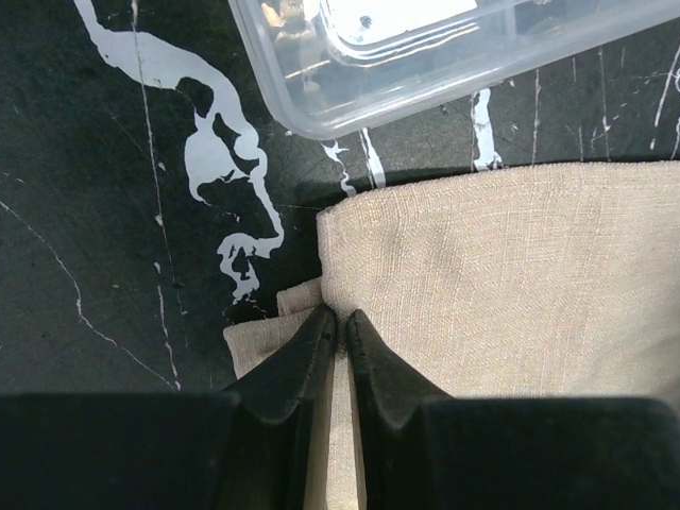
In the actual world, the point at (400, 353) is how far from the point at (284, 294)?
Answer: about 47 mm
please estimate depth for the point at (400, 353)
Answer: about 160 mm
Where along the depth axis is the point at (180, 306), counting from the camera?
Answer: about 140 mm
